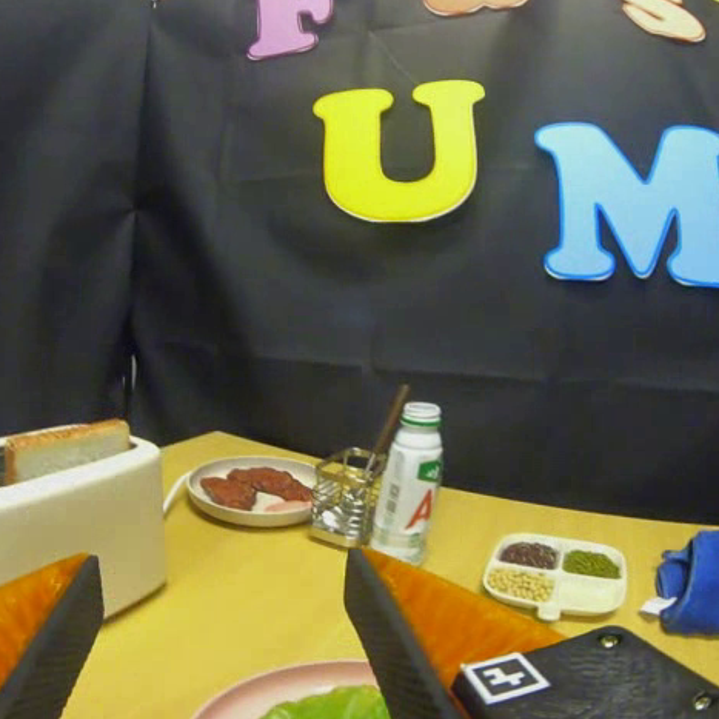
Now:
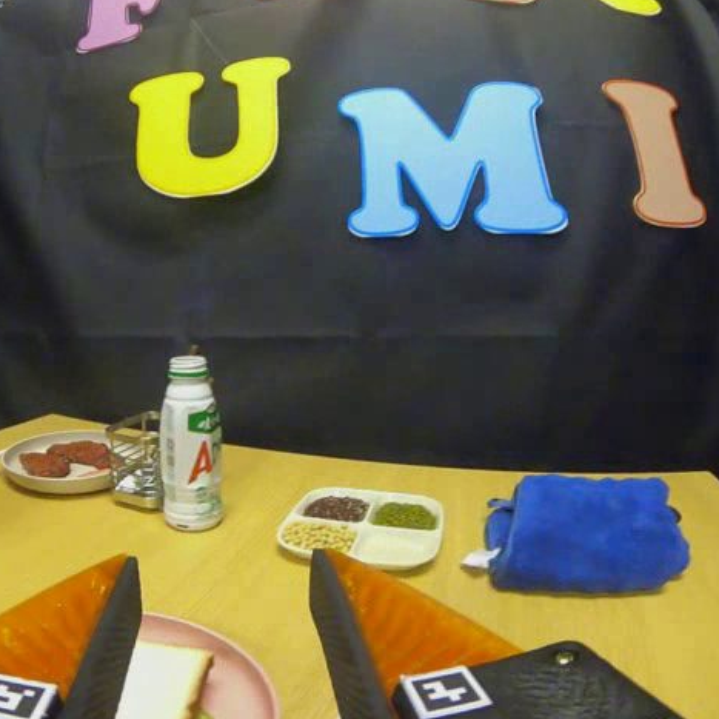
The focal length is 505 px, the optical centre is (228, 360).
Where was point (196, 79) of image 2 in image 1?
[384, 97]
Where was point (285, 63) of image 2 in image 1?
[478, 88]
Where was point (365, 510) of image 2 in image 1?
[556, 557]
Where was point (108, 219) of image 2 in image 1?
[291, 238]
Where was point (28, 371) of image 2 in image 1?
[192, 385]
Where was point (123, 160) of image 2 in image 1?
[307, 177]
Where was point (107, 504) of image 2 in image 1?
[302, 540]
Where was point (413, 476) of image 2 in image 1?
[594, 525]
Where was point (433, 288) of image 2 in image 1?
[621, 337]
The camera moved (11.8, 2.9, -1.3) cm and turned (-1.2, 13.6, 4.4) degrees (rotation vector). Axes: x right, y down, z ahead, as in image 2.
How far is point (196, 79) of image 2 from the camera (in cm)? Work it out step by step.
Same point in image 1: (384, 97)
Lens distortion: too large to triangulate
Depth by eye ≈ 82.9 cm
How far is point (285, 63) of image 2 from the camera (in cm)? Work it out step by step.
Same point in image 1: (478, 88)
Lens distortion: too large to triangulate
Depth by eye ≈ 76.2 cm
